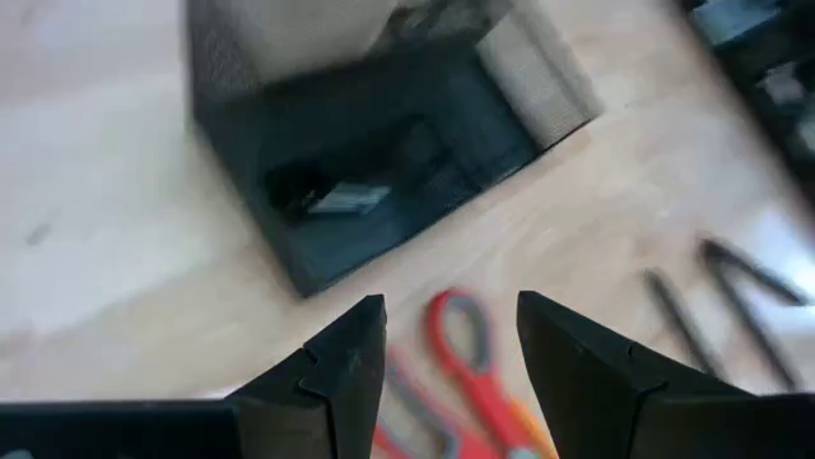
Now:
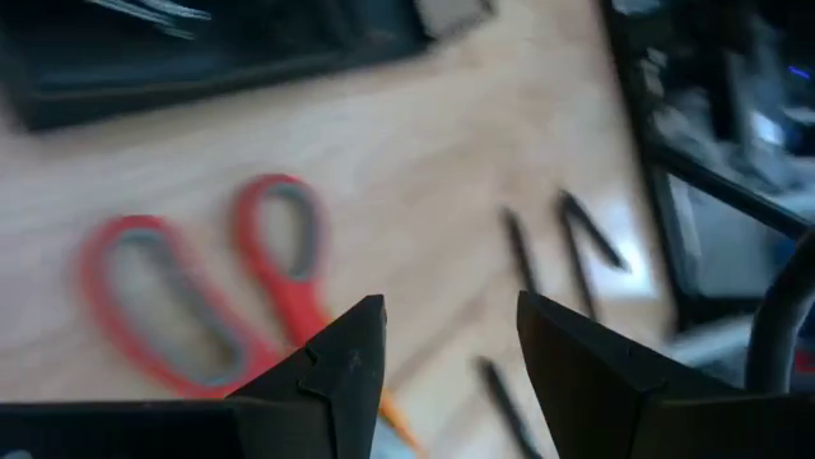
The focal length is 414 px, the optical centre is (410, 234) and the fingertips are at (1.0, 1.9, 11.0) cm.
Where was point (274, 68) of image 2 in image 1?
[431, 214]
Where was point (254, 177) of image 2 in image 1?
[433, 294]
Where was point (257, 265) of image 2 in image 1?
[450, 366]
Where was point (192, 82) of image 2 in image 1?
[387, 246]
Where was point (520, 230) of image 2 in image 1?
[666, 289]
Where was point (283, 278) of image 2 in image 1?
[470, 374]
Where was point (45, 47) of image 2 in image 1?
[309, 245]
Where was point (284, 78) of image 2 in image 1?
[439, 216]
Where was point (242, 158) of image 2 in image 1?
[423, 281]
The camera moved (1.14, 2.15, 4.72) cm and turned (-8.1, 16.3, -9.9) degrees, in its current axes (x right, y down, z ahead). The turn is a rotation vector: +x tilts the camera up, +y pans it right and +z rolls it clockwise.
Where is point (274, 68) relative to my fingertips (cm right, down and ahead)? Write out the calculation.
Same point in image 1: (431, 214)
Lens distortion: small
Without the rotation = (431, 214) rotated by (8.1, -16.3, 9.9) degrees = (320, 147)
Parallax in y = 147 - 68 = 79 px
Pixels from centre = 147 - 234 = -87 px
Depth = (focal length * move down - pixels from centre * move ahead) / parallax = (414 * 2.15 - (-87) * 4.72) / 79 = (890.1 - (-410.64)) / 79 = 1300.74 / 79 = 16.5 cm
Right of the camera = (x - centre x) * depth / focal length = (274 - 410) * 16.5 / 414 = -5.4 cm
Down from the camera = (y - centre y) * depth / focal length = (68 - 234) * 16.5 / 414 = -6.6 cm
From the fingertips = (right, down, depth) - fingertips = (-5.4, -6.6, 16.5) - (1.0, 1.9, 11.0) = (-6.4, -8.5, 5.5) cm
If I closed now, would that point be between the fingertips? no
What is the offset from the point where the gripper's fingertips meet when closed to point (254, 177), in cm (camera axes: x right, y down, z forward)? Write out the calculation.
Same point in image 1: (433, 294)
Lens distortion: small
Without the rotation = (433, 294) rotated by (8.1, -16.3, 9.9) degrees = (308, 229)
Parallax in x = 308 - 254 = 54 px
Pixels from centre = 308 - 410 = -102 px
Depth = (focal length * move right - pixels from centre * move ahead) / parallax = (414 * 1.14 - (-102) * 4.72) / 54 = (471.96 - (-481.44)) / 54 = 953.4 / 54 = 17.7 cm
Right of the camera = (x - centre x) * depth / focal length = (254 - 410) * 17.7 / 414 = -6.7 cm
Down from the camera = (y - centre y) * depth / focal length = (177 - 234) * 17.7 / 414 = -2.4 cm
From the fingertips = (right, down, depth) - fingertips = (-6.7, -2.4, 17.7) - (1.0, 1.9, 11.0) = (-7.7, -4.3, 6.7) cm
If I closed now, would that point be between the fingertips? no
